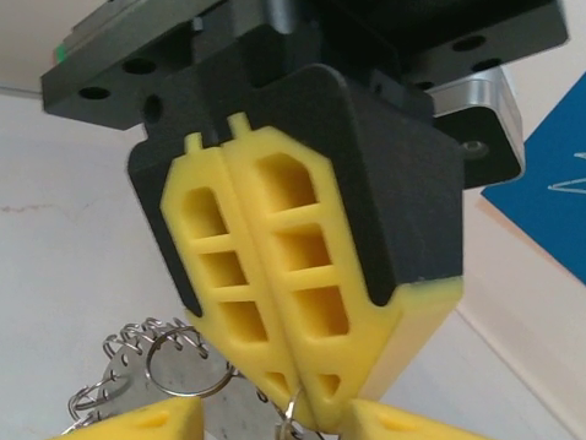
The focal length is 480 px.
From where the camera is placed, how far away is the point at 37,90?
0.659 metres

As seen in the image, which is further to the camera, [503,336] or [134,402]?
[503,336]

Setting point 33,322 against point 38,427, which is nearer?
point 38,427

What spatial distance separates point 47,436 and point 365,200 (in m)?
0.288

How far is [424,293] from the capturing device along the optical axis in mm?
84

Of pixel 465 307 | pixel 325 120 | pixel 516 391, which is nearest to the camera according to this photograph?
pixel 325 120

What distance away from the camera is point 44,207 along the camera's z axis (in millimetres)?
425

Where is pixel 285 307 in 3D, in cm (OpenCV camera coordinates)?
(-0.1, 1.6, 8.6)

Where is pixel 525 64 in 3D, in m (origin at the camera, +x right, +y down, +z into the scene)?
(0.293, -0.196, 0.634)

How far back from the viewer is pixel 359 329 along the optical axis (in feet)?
0.266

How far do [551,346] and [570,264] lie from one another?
0.106m

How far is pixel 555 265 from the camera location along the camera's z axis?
60.6 centimetres

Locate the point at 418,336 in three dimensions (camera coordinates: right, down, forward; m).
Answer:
(0.023, 0.022, 0.090)

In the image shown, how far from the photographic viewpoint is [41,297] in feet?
1.144

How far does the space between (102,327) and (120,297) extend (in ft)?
0.124

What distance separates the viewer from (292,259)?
0.280 feet

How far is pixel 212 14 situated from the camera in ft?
0.258

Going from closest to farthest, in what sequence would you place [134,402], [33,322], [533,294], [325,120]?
[325,120], [134,402], [33,322], [533,294]

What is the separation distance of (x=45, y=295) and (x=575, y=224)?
0.580 metres

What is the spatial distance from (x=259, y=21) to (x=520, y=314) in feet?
2.151

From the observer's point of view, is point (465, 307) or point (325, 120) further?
point (465, 307)

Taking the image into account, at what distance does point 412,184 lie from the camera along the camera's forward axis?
0.283 feet

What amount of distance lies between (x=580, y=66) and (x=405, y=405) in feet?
1.460
